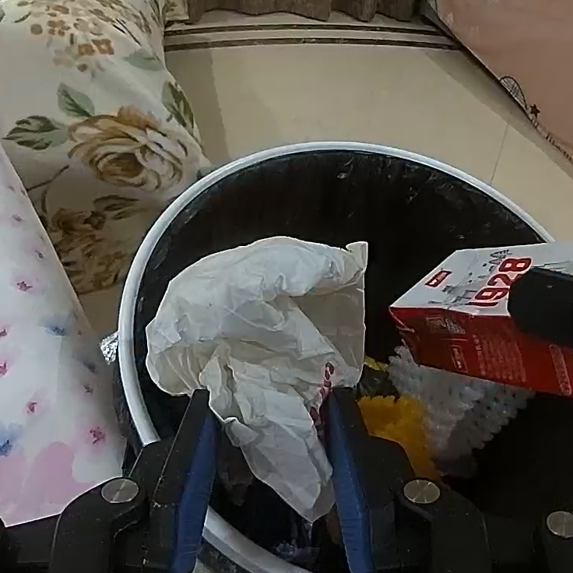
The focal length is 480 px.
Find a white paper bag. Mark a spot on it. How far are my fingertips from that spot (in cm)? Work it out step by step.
Where the fingertips would meet: at (266, 406), depth: about 13.1 cm
White paper bag: at (262, 322), depth: about 10.9 cm
Ahead = object depth - fingertip depth = 10.9 - 13.1 = -2.2 cm
Right of the fingertips: about -0.1 cm
Down from the fingertips: about -2.5 cm
Straight-line distance = sqrt(ahead^2 + right^2 + down^2) = sqrt((-2.2)^2 + (-0.1)^2 + (-2.5)^2) = 3.3 cm
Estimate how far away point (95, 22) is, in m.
0.502
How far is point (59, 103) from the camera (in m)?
0.507
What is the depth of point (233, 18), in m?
1.540
